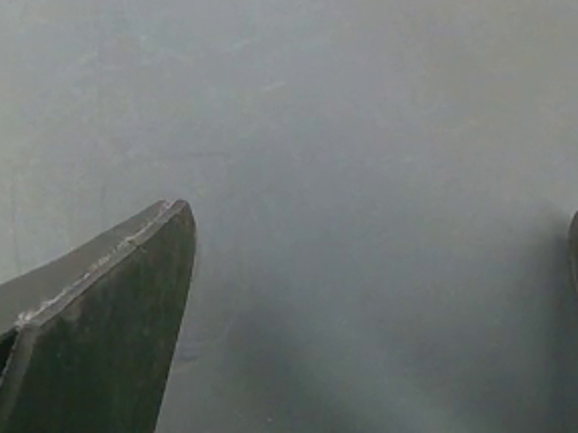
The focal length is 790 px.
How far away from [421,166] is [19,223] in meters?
0.09

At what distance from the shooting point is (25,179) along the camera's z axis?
18.4cm

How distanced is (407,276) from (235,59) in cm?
6.5

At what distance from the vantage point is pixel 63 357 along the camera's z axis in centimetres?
10.0

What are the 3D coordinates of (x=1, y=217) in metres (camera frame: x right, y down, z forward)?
(-0.062, 0.000, 0.182)

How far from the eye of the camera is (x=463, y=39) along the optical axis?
0.571ft

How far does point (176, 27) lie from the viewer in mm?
190

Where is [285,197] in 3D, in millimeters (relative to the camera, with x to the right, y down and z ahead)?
(0, -4, 170)

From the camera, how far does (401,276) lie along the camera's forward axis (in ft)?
0.53

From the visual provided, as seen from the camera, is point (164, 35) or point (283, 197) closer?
point (283, 197)

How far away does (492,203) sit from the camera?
0.16 metres

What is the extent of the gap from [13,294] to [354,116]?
9.0 cm

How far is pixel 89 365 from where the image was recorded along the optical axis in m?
0.11

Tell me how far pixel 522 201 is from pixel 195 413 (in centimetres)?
7.7

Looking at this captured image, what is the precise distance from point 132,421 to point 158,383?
1.2 centimetres

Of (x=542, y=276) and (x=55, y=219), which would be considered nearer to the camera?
(x=542, y=276)

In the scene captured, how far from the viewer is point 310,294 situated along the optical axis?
16.2cm

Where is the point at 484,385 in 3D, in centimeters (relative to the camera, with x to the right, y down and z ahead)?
(3.7, 3.2, 15.1)

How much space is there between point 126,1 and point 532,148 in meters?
0.10

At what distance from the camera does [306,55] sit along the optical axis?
0.594 ft

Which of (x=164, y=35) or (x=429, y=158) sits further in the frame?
(x=164, y=35)
